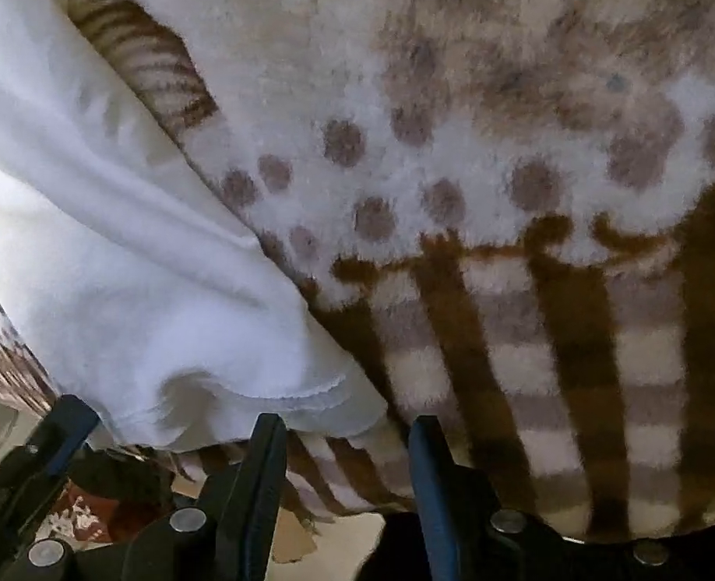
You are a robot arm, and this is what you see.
Prompt: Next, the distance between the point at <158, 194> and the point at <336, 355>. Measure in mm.
Response: 60

Prompt: What is the distance between the camera and the point at <199, 236>, in mm?
Response: 113

Prompt: How far do you reckon the point at <255, 237> is from the point at <349, 345>, in mm?
Response: 37

Prompt: What distance is the point at <336, 355> from the camera at, in mm?
Response: 121

